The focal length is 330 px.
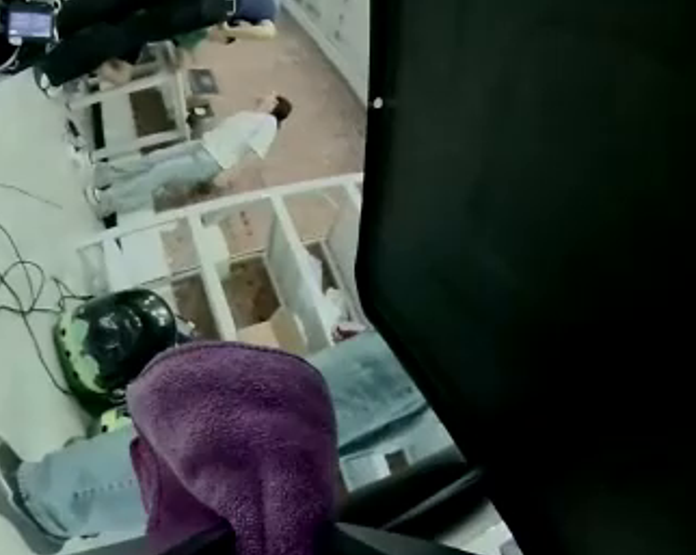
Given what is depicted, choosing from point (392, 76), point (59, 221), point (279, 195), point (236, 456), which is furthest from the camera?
point (279, 195)

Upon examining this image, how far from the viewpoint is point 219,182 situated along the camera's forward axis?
7.907 feet

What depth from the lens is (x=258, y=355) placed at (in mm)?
112

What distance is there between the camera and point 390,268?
18.8 cm

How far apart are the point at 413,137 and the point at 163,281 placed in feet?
6.88

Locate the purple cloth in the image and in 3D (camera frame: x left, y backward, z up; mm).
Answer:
(243, 532), at (29, -73, -74)

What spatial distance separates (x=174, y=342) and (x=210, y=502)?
0.96 meters

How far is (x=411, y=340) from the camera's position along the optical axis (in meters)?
0.18

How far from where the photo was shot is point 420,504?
122mm

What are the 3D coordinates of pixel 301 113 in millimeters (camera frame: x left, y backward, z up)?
(382, -2990, 1535)

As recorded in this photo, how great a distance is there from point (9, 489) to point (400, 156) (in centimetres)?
75.0

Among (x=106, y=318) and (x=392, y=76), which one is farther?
(x=106, y=318)

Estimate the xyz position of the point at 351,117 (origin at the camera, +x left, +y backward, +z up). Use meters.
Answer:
(-0.065, -3.159, 1.542)

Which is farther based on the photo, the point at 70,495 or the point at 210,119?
the point at 210,119

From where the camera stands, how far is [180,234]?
2168 mm

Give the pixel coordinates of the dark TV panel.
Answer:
[653, 236]

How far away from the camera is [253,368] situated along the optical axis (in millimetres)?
107

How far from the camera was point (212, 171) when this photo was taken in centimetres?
230.4

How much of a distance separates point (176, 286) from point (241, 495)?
6.995 feet
